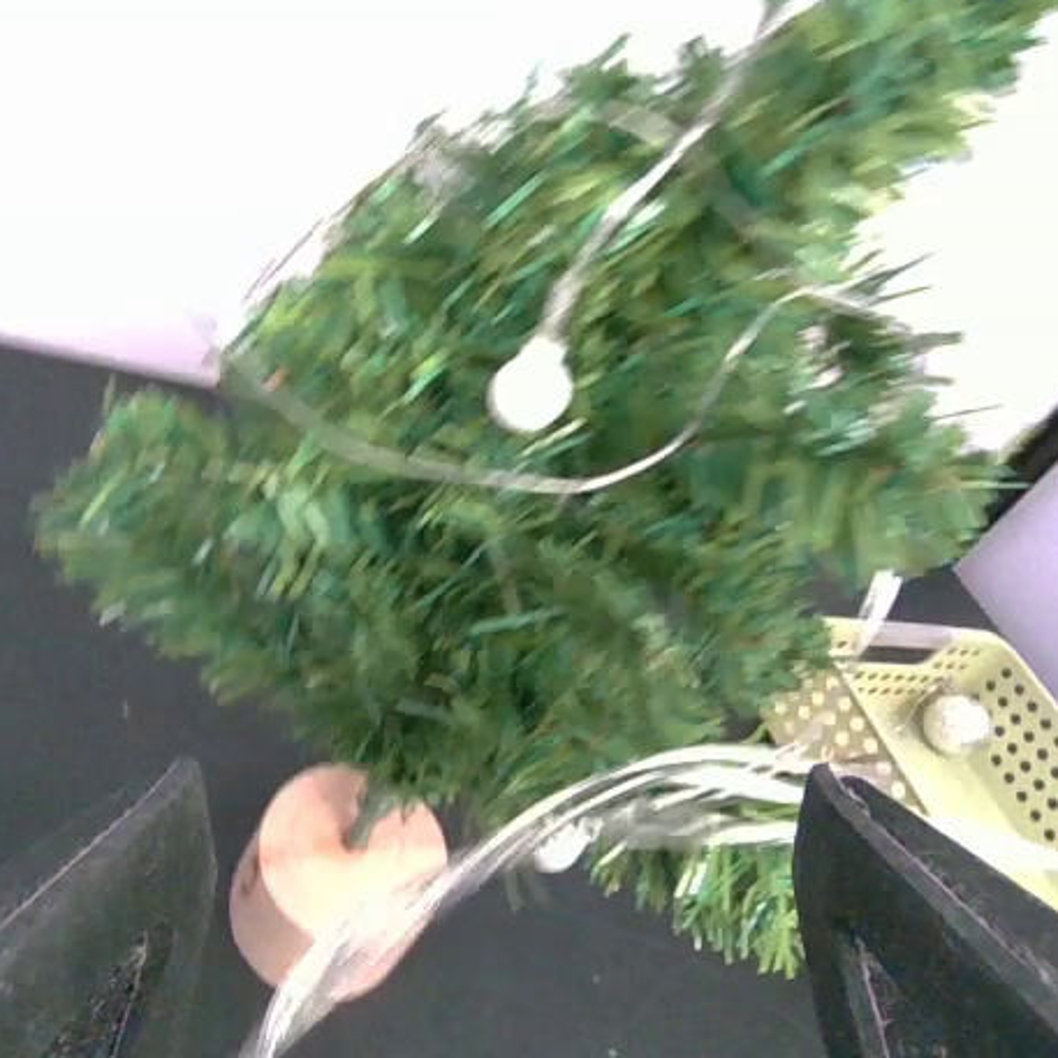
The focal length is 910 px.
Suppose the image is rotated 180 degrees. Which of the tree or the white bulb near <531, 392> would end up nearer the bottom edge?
the white bulb
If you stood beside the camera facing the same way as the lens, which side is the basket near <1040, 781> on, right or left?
right
